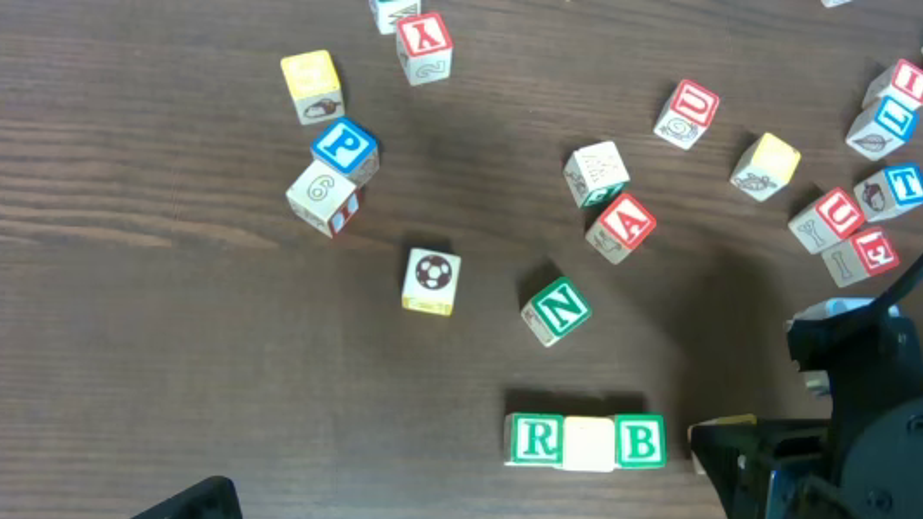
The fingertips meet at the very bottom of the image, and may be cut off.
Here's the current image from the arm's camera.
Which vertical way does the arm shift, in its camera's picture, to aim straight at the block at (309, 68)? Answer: up
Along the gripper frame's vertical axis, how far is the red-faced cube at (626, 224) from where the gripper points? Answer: down 35 millimetres
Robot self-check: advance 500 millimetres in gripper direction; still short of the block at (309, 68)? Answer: nope
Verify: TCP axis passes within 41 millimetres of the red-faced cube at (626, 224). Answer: nope
